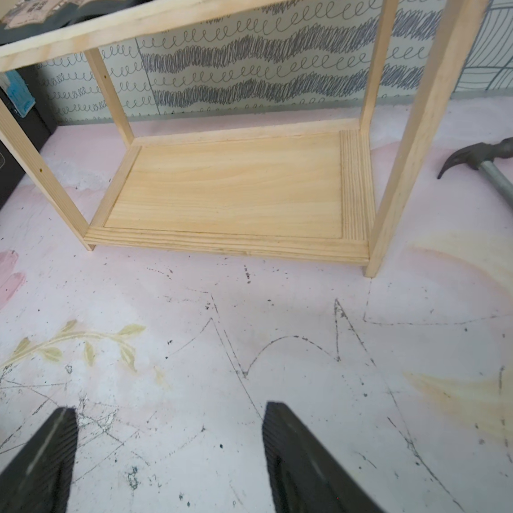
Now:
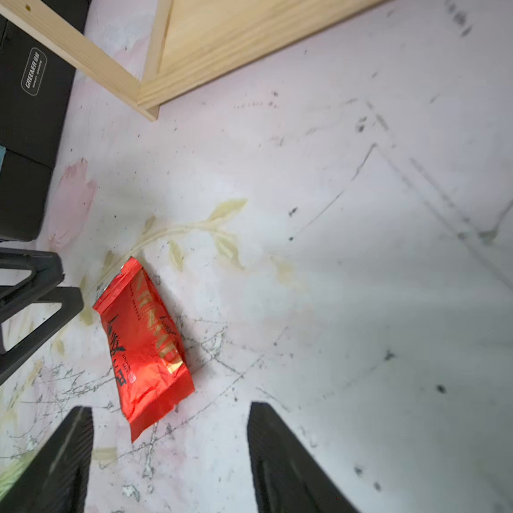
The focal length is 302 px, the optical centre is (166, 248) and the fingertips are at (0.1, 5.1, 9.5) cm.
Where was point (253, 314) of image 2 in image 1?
[137, 402]
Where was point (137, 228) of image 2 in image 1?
[58, 325]
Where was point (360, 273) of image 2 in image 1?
[196, 383]
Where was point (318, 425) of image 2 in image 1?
[164, 472]
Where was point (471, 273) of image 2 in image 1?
[238, 390]
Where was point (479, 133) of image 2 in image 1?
[248, 327]
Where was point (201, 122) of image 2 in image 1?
[124, 267]
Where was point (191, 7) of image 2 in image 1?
[134, 200]
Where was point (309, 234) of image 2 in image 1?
[175, 357]
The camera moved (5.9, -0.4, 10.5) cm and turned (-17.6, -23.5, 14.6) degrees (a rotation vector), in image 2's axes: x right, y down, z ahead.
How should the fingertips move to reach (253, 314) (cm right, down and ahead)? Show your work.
Same point in image 1: (137, 402)
Lens distortion: small, but non-square pixels can throw off triangulation
Depth ≈ 16.2 cm
Right of the camera ≈ 4.7 cm
Down from the camera ≈ 3.3 cm
Offset = (right, down, depth) − fingertips = (4.7, 3.3, 16.2) − (0.1, 5.1, 9.5) = (4.6, -1.8, 6.7) cm
Is that point where the fingertips would close? no
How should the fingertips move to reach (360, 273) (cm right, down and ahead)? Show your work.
Same point in image 1: (196, 383)
Lens distortion: small
Corrected for the turn = (196, 383) rotated by (17.6, 23.5, -14.6) degrees = (351, 265)
Disparity in x = 351 − 360 = -9 px, too small to triangulate
Depth ≈ 13.1 cm
Right of the camera = (x − centre x) × depth ÷ focal length = (360 − 166) × 13.1 ÷ 302 = 8.4 cm
Down from the camera = (y − centre y) × depth ÷ focal length = (273 − 248) × 13.1 ÷ 302 = 1.1 cm
Offset = (right, down, depth) − fingertips = (8.4, 1.1, 13.1) − (0.1, 5.1, 9.5) = (8.3, -4.0, 3.6) cm
Is that point where the fingertips would close? no
